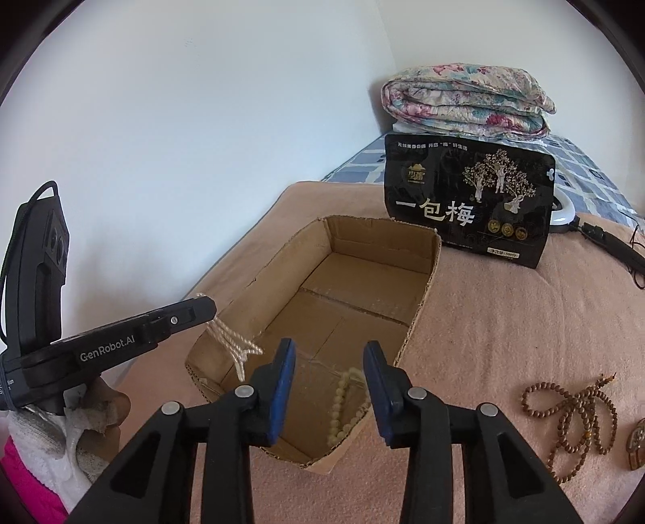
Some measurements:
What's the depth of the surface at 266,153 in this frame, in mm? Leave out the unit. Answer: 495
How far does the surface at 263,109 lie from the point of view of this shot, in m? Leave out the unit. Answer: 0.448
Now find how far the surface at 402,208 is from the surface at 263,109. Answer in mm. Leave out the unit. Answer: 395
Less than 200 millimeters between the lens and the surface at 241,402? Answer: yes
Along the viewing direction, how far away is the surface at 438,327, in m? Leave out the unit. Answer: 0.236
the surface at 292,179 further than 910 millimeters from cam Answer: no
